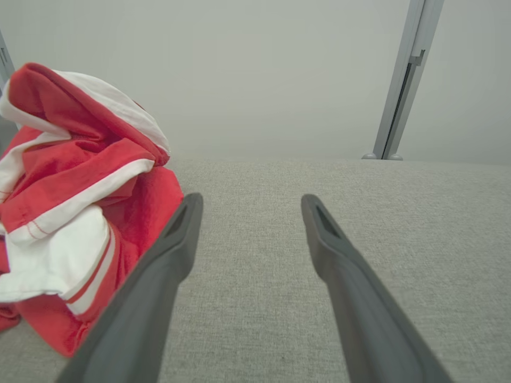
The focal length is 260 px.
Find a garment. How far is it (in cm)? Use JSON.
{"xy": [69, 202], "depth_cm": 17.2}
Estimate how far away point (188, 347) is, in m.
0.174
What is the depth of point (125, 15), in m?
0.580
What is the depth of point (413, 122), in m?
0.657
